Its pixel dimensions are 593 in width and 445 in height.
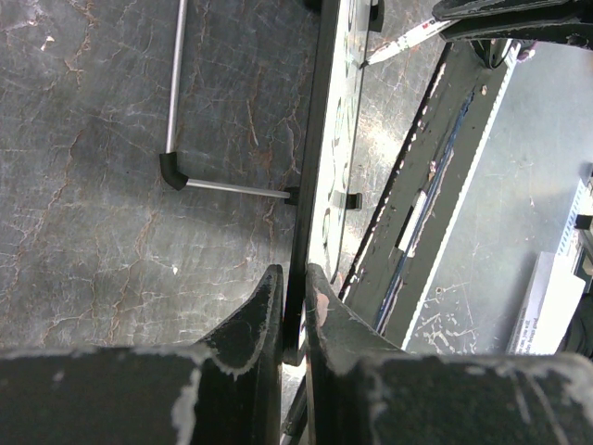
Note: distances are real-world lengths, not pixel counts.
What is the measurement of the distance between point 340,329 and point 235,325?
0.077 feet

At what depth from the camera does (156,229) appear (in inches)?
10.32

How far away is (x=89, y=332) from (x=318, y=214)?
18.7 cm

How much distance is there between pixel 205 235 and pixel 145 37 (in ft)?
0.432

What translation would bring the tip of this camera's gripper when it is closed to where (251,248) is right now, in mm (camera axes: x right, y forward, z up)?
(-34, 161, -1)

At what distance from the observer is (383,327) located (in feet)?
1.360

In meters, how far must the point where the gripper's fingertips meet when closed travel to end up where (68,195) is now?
0.156

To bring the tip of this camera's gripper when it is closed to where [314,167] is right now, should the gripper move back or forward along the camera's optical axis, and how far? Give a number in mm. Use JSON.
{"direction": "back", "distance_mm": 21}

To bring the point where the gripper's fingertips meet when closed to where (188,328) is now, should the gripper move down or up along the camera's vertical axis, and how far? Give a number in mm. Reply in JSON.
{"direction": "down", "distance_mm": 57}

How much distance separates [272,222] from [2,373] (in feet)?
0.937

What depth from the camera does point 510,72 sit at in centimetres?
52.1

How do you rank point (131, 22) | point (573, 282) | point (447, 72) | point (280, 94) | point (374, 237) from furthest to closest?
point (573, 282) → point (447, 72) → point (374, 237) → point (280, 94) → point (131, 22)

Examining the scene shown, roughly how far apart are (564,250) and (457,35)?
2.105 ft

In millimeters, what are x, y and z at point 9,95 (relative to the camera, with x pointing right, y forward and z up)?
(-148, 206, 65)

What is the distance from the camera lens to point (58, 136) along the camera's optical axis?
0.222m

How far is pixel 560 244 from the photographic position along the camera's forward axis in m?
0.713

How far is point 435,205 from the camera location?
45.2 cm

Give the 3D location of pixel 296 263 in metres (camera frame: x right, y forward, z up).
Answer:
(0.000, 0.131, -0.013)

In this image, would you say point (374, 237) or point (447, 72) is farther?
point (447, 72)

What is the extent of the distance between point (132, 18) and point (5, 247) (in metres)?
0.149

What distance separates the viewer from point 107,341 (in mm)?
252

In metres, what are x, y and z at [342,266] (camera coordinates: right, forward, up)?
(0.043, 0.375, -0.041)

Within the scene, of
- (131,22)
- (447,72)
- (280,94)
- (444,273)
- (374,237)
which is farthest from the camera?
(444,273)

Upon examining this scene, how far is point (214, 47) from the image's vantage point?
270mm

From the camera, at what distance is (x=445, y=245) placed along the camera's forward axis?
0.475 meters

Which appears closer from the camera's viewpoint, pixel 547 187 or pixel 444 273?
pixel 444 273

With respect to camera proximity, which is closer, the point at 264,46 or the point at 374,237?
the point at 264,46
